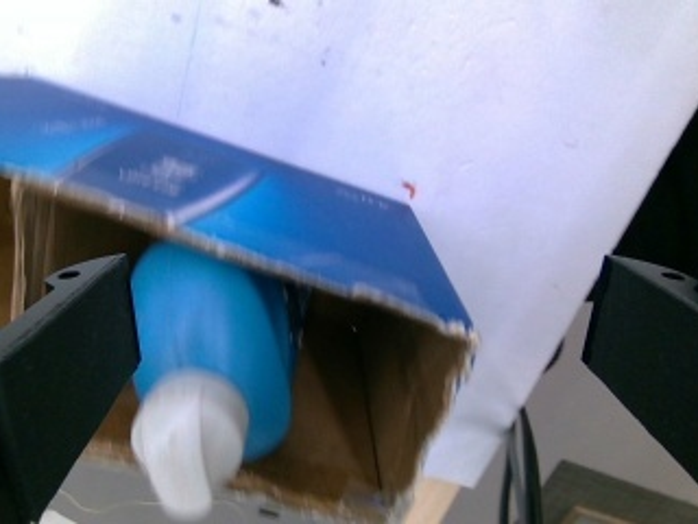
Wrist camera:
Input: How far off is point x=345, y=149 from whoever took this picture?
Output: Estimated at 29.6cm.
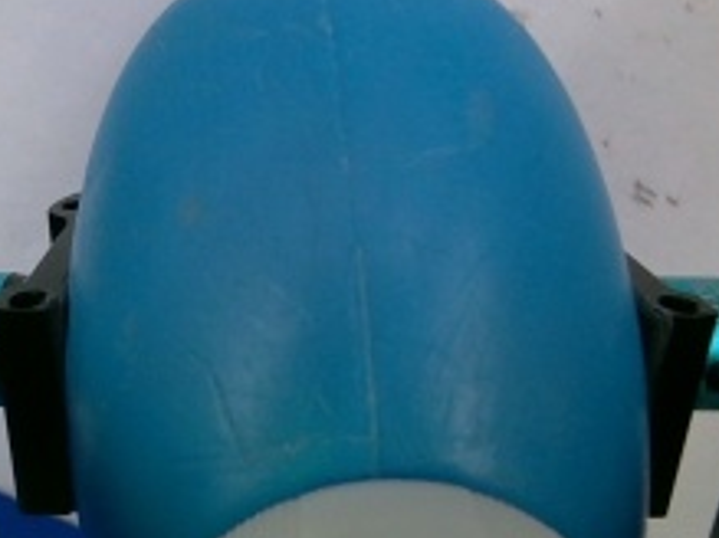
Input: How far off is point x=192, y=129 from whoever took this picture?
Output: Estimated at 7.4cm.
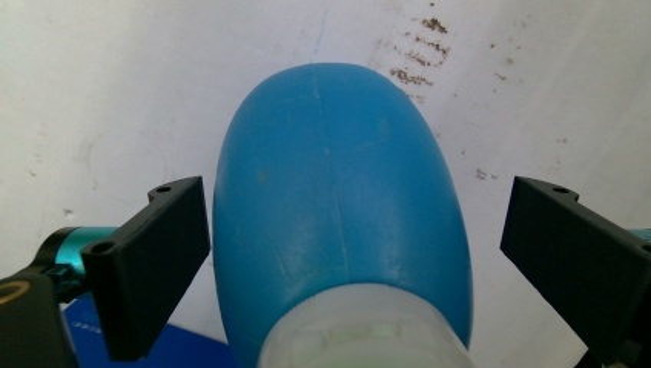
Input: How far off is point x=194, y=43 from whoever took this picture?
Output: Estimated at 20.0cm.
